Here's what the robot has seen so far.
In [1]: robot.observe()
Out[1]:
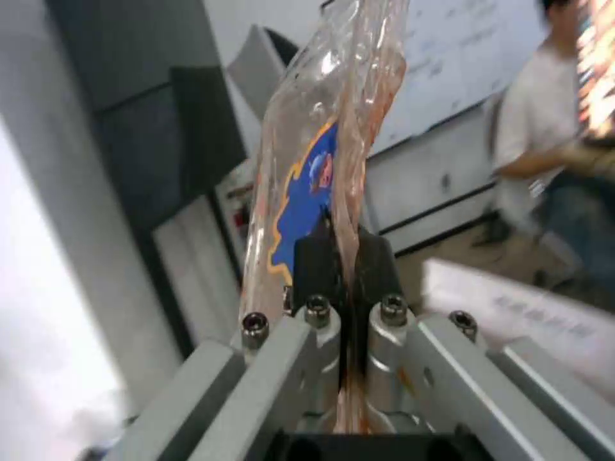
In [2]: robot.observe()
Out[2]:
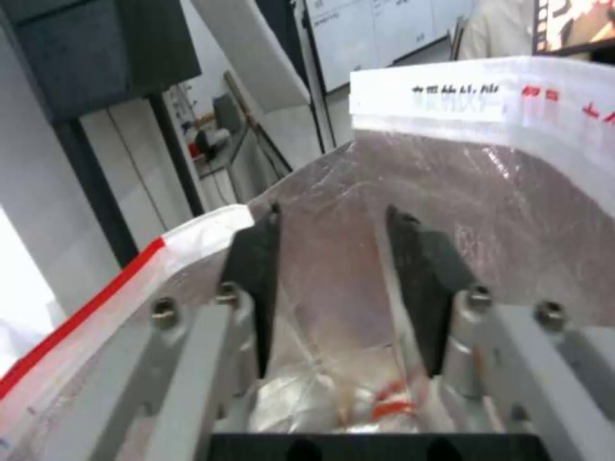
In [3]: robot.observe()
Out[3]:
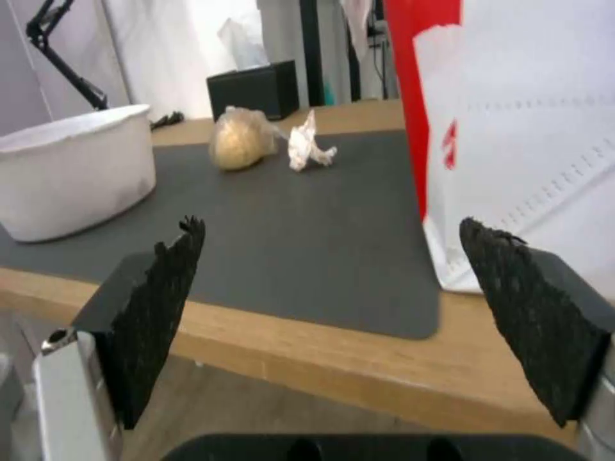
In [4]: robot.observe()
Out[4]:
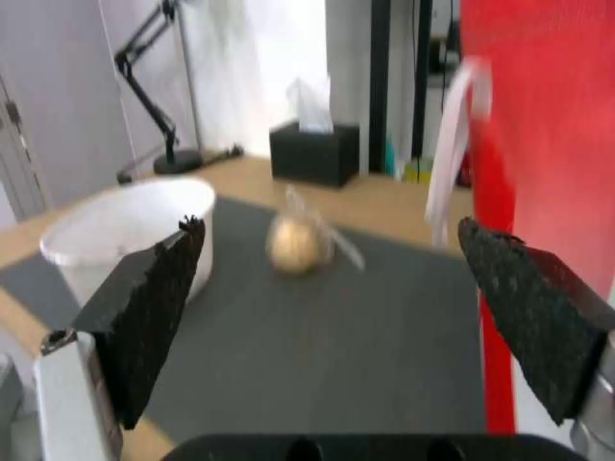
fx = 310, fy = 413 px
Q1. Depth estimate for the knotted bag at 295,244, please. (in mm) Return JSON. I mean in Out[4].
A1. {"estimate_mm": 476}

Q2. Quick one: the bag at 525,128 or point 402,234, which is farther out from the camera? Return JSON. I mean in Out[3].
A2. {"estimate": "point 402,234"}

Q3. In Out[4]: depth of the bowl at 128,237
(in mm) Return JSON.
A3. {"estimate_mm": 534}

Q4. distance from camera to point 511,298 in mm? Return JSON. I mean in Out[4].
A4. {"estimate_mm": 95}

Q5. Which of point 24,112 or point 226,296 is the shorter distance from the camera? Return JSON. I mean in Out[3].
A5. {"estimate": "point 226,296"}

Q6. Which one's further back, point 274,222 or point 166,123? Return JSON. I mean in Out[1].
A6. {"estimate": "point 166,123"}

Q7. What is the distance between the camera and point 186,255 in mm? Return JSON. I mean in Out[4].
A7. {"estimate_mm": 108}

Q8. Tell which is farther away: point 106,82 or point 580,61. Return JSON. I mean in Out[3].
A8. {"estimate": "point 106,82"}

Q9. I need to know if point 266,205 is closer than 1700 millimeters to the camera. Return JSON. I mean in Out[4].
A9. {"estimate": true}

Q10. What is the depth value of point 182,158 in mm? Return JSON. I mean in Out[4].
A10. {"estimate_mm": 949}

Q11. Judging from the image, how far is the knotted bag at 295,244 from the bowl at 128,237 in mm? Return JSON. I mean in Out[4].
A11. {"estimate_mm": 297}

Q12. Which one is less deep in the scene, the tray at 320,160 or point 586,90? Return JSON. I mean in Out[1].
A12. {"estimate": "tray at 320,160"}

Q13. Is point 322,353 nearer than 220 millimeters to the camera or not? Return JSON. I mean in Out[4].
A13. {"estimate": false}

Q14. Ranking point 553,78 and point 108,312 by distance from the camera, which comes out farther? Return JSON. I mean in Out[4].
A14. {"estimate": "point 553,78"}

